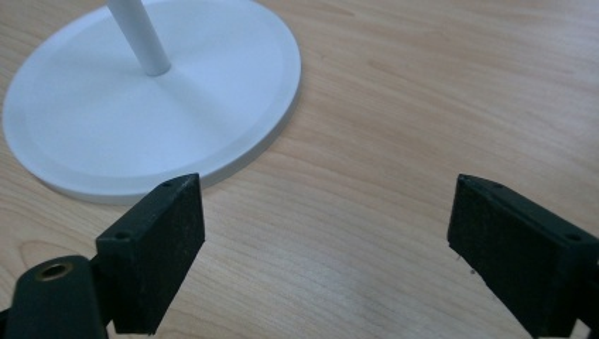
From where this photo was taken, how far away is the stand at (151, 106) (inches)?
8.2
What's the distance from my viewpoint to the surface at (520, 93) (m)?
0.221
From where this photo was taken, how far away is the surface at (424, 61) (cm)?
24.0
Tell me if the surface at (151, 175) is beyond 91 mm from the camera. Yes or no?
yes
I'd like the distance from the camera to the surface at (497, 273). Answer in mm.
79
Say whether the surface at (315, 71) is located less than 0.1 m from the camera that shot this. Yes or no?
no
